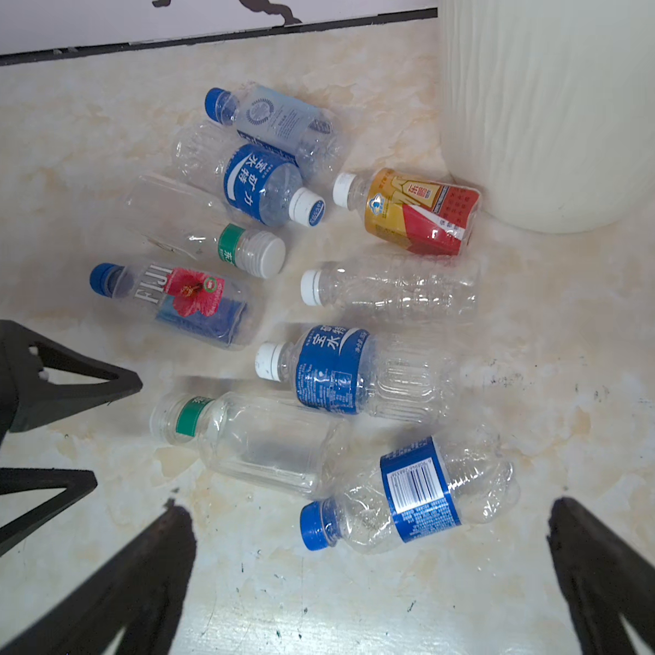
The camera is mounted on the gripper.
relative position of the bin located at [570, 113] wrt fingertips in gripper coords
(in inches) 4.8 inches right; 3.5 inches up; 7.1 inches forward
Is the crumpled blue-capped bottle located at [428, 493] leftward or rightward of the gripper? Right
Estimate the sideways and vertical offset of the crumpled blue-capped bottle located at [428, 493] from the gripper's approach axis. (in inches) 1.6 inches right; 4.8 inches down
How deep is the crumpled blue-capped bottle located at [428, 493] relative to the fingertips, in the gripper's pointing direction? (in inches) 4.1 inches
